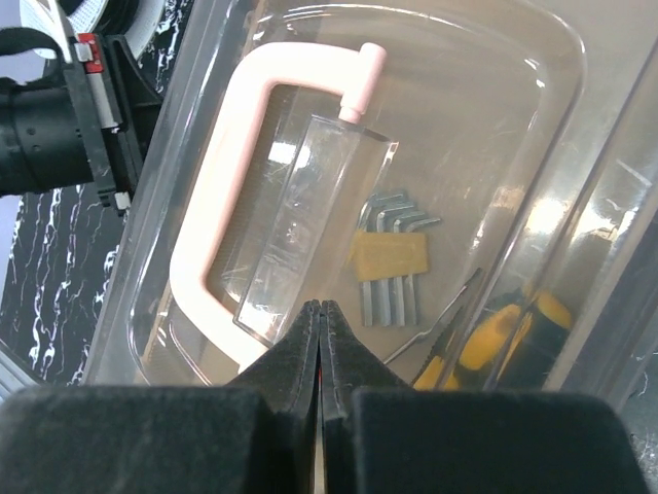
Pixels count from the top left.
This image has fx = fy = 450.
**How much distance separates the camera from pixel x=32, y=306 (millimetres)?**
about 645 millimetres

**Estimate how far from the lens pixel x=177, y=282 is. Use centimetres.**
about 18.0 centimetres

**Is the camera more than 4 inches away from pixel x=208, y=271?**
yep

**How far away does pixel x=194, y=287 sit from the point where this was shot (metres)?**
about 0.176 metres

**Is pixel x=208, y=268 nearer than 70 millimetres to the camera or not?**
nope

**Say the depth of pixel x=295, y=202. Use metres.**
about 0.176 metres

